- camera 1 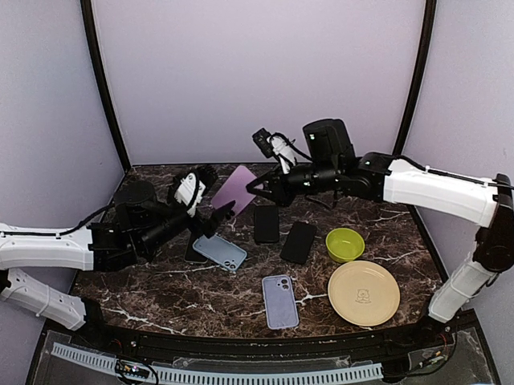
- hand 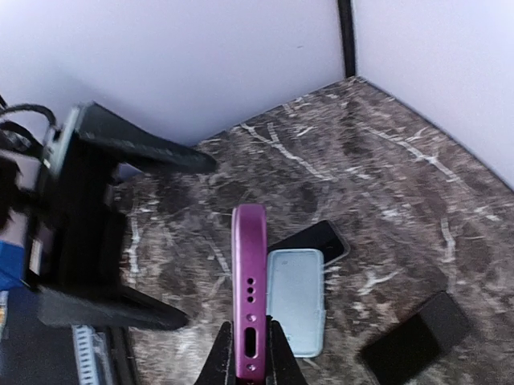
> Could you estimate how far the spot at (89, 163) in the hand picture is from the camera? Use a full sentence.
The spot at (89, 163) in the hand picture appears at a camera distance of 0.142 m.
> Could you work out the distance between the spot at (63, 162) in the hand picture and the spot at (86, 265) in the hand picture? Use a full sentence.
Measured point to point, the spot at (63, 162) in the hand picture and the spot at (86, 265) in the hand picture are 0.067 m apart.
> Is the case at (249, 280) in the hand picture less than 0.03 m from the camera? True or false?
false
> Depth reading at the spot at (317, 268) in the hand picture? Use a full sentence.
The spot at (317, 268) in the hand picture appears at a camera distance of 0.366 m.
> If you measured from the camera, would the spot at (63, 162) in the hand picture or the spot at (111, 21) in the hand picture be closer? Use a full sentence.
In the comparison between the spot at (63, 162) in the hand picture and the spot at (111, 21) in the hand picture, the closer to the camera is the spot at (63, 162) in the hand picture.
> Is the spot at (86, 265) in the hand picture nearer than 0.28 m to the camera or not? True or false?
true
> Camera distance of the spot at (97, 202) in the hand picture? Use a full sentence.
The distance from the camera to the spot at (97, 202) in the hand picture is 0.158 m.
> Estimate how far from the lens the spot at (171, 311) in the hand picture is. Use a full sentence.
From the lens, the spot at (171, 311) in the hand picture is about 0.132 m away.
